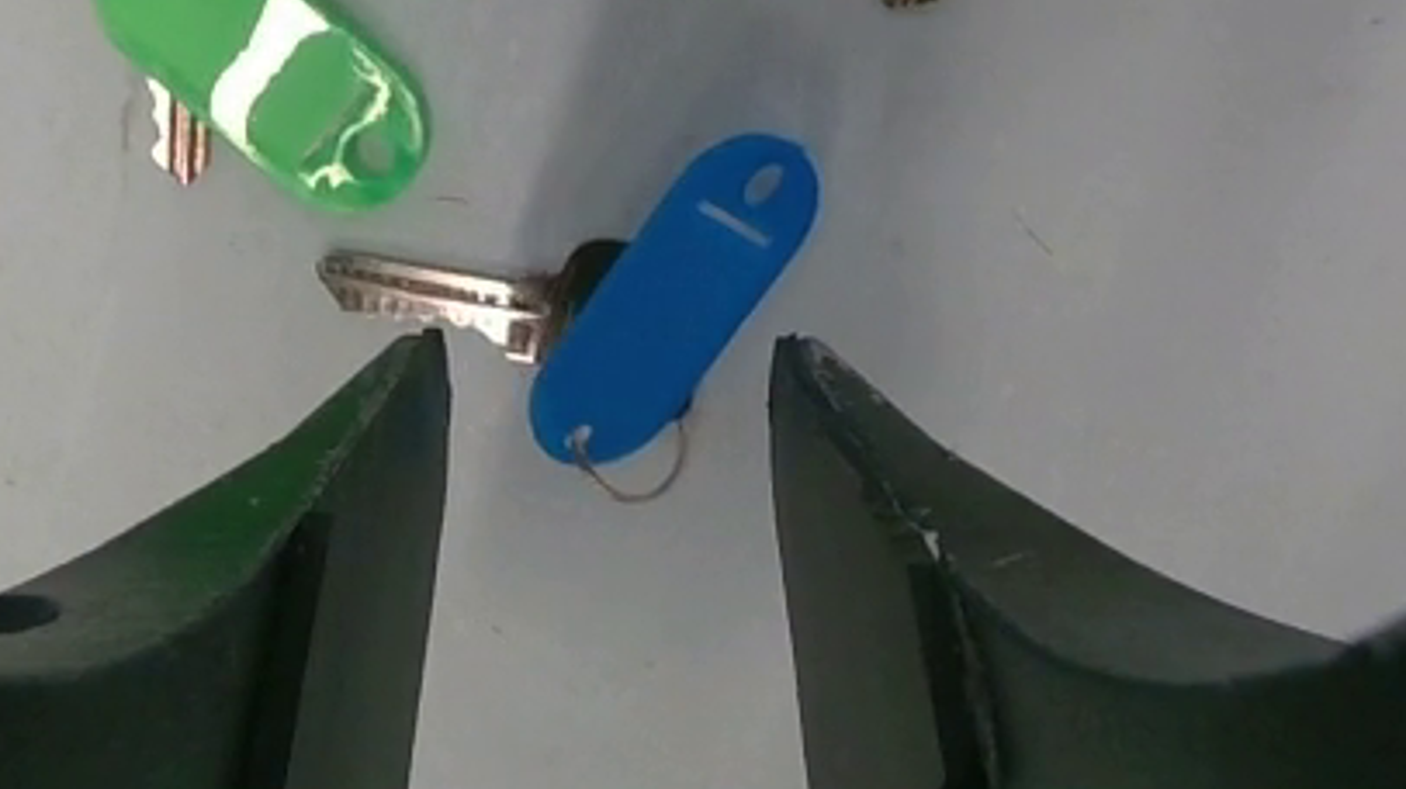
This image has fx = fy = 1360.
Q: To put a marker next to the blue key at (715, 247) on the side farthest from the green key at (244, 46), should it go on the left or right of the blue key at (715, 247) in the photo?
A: Right.
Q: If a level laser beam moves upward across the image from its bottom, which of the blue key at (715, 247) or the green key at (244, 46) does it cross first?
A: The blue key.
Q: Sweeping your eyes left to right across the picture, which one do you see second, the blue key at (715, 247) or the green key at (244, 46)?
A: The blue key.
